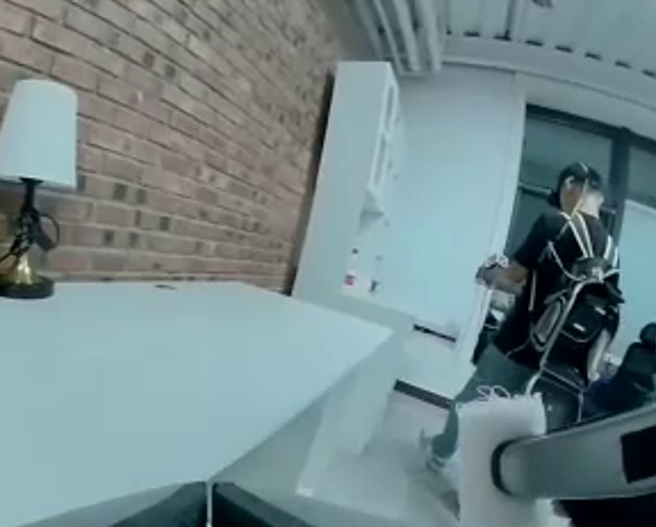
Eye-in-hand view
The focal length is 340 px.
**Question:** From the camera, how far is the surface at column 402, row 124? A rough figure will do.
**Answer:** About 2517 mm

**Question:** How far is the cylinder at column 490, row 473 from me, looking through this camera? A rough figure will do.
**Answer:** About 145 mm

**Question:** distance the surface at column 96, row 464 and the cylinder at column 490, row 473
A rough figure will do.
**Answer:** About 258 mm

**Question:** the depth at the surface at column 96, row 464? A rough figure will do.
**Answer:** About 190 mm

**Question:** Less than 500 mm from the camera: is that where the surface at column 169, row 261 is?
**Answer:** No

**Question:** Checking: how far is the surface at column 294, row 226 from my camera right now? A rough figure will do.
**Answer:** About 1927 mm

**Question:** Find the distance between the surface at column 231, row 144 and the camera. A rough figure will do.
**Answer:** About 1219 mm

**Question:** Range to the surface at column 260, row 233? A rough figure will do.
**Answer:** About 1570 mm

